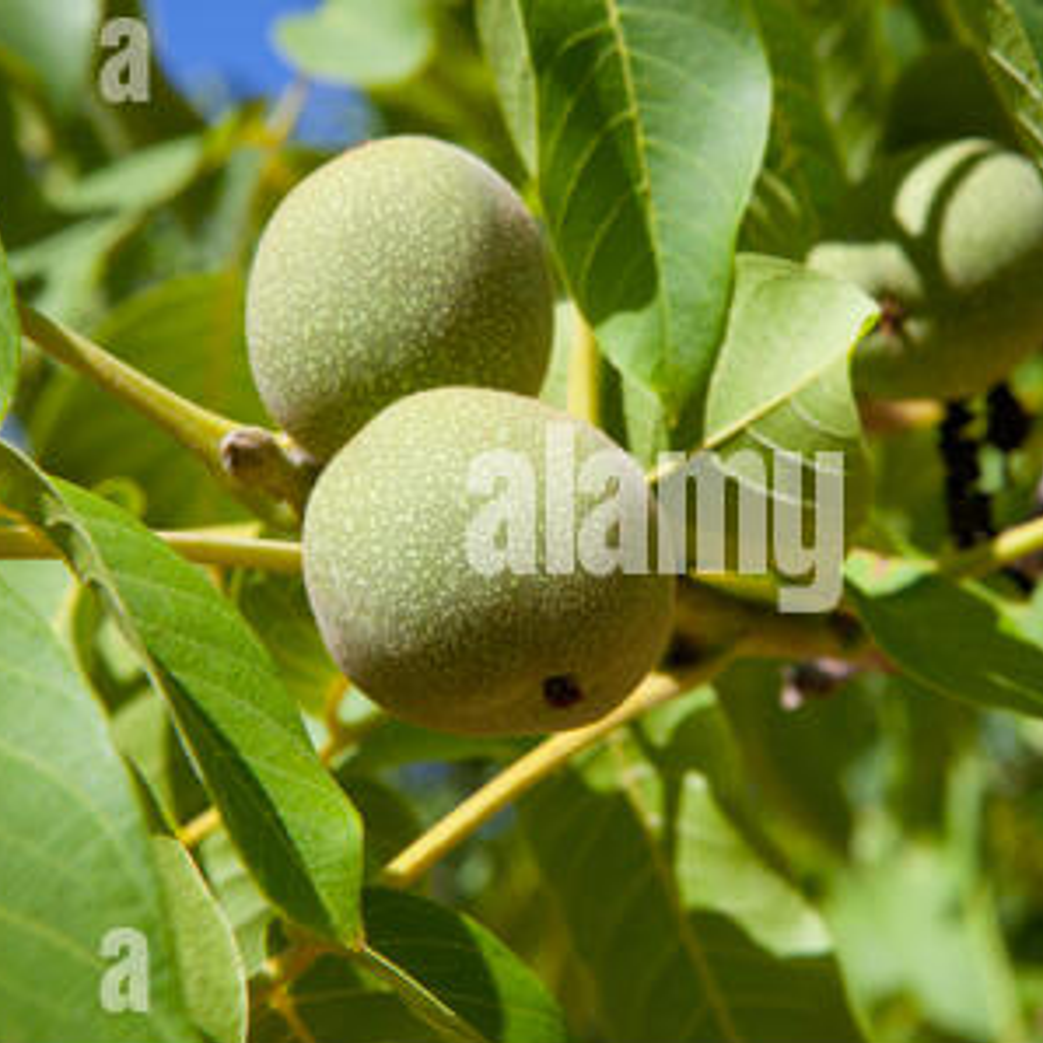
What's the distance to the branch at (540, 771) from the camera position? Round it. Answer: 37 centimeters
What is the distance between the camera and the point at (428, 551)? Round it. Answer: 31 centimeters
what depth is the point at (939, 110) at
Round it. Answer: 43 centimeters
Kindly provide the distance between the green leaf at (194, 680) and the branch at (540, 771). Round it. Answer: 8 centimeters
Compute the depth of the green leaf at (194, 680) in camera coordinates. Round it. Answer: 30 centimeters
